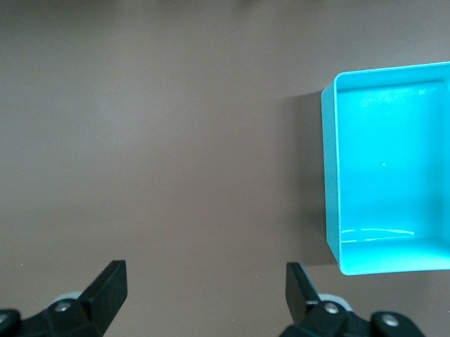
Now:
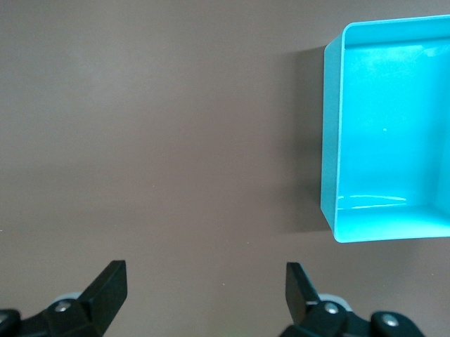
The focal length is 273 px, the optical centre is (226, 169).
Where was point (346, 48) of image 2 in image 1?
[340, 92]
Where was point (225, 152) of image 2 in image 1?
[232, 187]
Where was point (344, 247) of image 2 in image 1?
[350, 280]
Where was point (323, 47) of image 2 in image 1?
[319, 92]
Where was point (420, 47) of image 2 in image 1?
[409, 89]
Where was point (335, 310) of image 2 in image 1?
on the gripper
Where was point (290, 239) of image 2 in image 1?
hidden
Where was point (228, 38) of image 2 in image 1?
[234, 87]
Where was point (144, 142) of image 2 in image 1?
[158, 180]
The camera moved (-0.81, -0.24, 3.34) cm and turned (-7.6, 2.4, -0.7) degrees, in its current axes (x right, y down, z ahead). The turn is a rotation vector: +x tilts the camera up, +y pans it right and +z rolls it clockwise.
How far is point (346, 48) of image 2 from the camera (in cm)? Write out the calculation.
Same point in image 1: (340, 92)
Lens distortion: small
Without the rotation = (340, 92) rotated by (7.6, -2.4, 0.7) degrees = (333, 54)
Disparity in x = 333 - 346 = -13 px
Pixels from centre = 333 - 226 = 107 px
Depth = (focal length * move right - pixels from centre * move ahead) / disparity = (273 * (-0.81) - 107 * 3.34) / (-13) = (-221.13 - 357.38) / (-13) = -578.51 / (-13) = 44.5 cm
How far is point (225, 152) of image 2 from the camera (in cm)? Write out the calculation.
Same point in image 1: (232, 187)
Lens distortion: small
Without the rotation = (232, 187) rotated by (7.6, -2.4, 0.7) degrees = (221, 151)
Disparity in x = 221 - 225 = -4 px, too small to triangulate
Estimated depth: about 50.0 cm
